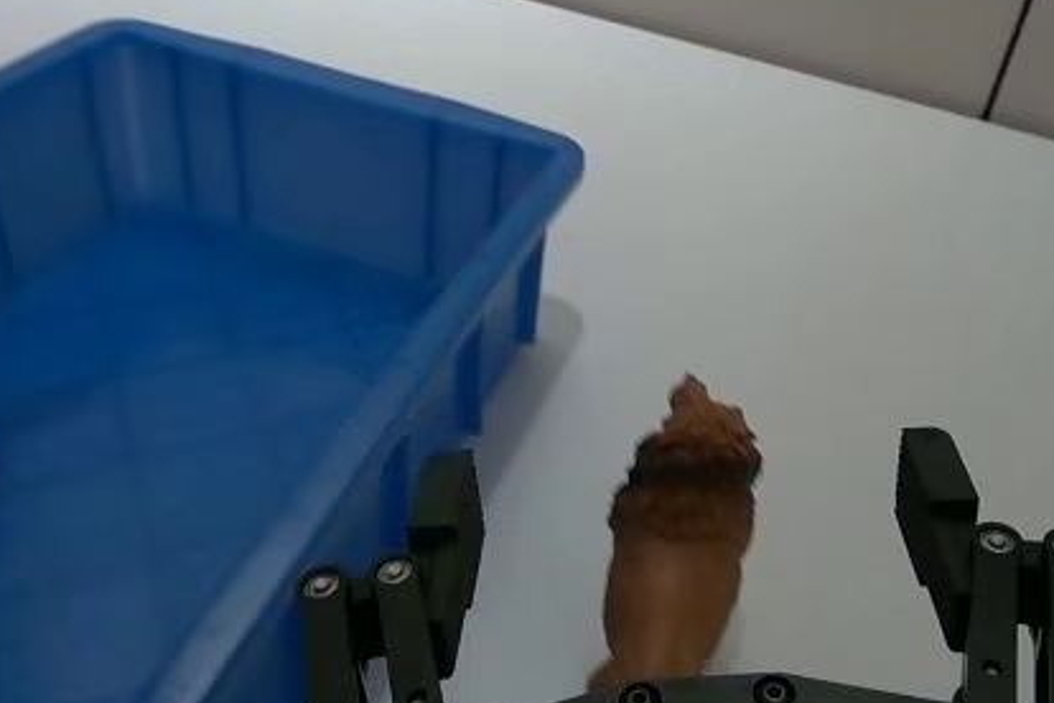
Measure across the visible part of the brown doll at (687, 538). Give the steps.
True span ≈ 3.1 cm
Endpoints: (613, 530), (747, 545)
Span in pixels = √((747 − 613)² + (545 − 530)²) = 135 px
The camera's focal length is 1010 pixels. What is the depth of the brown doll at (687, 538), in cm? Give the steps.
Distance from the camera = focal length × true span ÷ span in pixels = 1010 × 3.1 ÷ 135 = 23.2 cm
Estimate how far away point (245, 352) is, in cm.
32.1
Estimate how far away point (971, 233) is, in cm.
46.3
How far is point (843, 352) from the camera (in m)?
0.38
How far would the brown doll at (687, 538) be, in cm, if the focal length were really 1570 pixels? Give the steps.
Distance from the camera = focal length × true span ÷ span in pixels = 1570 × 3.1 ÷ 135 = 36.1 cm
